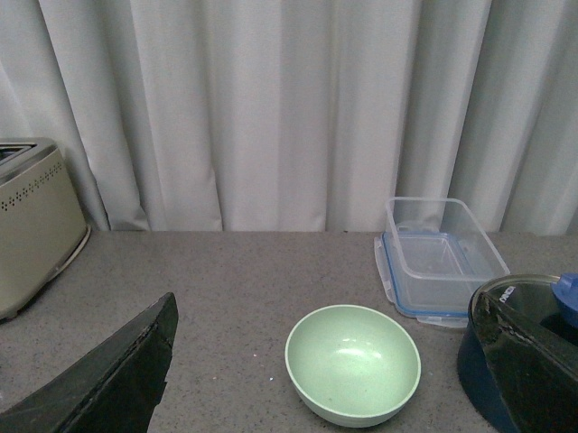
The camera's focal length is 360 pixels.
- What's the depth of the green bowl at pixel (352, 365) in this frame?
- approximately 16.1 inches
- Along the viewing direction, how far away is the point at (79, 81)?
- approximately 20.1 inches
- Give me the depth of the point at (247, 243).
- approximately 24.6 inches
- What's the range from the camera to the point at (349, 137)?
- approximately 22.9 inches
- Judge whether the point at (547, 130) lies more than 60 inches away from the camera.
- no
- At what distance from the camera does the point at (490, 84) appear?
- approximately 22.0 inches
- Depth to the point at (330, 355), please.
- approximately 16.4 inches
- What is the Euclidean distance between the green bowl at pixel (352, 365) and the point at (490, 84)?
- approximately 18.7 inches
